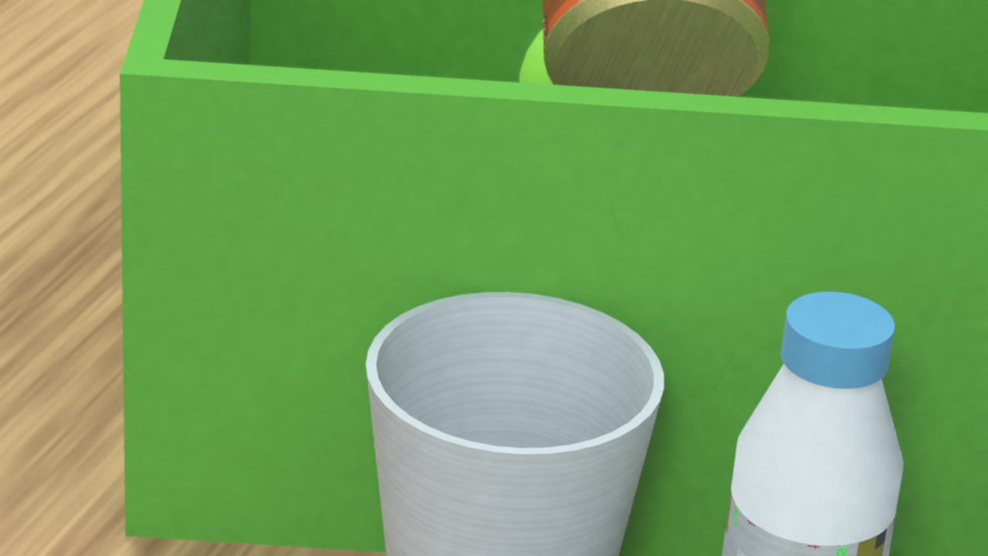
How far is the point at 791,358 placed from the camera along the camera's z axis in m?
0.72

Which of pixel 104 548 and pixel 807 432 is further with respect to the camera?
pixel 104 548

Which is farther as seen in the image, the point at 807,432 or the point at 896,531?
the point at 896,531

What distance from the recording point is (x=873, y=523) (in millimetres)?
738

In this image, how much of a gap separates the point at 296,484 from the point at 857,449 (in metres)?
0.21

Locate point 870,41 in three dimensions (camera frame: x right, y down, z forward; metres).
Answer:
(0.156, -0.098, 1.086)

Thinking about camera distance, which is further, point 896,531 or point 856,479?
point 896,531

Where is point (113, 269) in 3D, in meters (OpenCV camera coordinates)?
(-0.147, -0.003, 1.013)

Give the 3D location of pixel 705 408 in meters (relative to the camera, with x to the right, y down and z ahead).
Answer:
(0.068, 0.042, 0.836)

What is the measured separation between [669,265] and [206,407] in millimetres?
156

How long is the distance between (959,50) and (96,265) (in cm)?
36.6

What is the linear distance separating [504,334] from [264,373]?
79 millimetres

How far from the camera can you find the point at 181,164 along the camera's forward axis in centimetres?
79.5

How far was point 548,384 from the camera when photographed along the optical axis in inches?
32.35

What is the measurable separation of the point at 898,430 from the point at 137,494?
0.813 ft

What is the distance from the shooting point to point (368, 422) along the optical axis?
2.761 feet

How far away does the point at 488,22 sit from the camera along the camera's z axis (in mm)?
1086

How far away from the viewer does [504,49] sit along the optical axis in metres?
1.09

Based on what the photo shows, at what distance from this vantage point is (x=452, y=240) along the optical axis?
80.7cm

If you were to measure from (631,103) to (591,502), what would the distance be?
0.12 meters

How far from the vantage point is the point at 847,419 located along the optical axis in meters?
0.72
